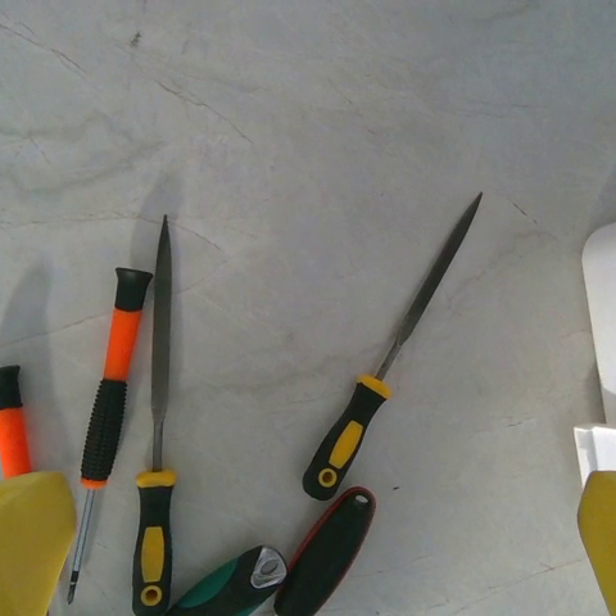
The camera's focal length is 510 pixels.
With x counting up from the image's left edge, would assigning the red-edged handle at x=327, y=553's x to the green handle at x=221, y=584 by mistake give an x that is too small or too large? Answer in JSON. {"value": "too large"}
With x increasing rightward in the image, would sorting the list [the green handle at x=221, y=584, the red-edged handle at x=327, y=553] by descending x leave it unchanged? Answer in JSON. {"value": "no"}
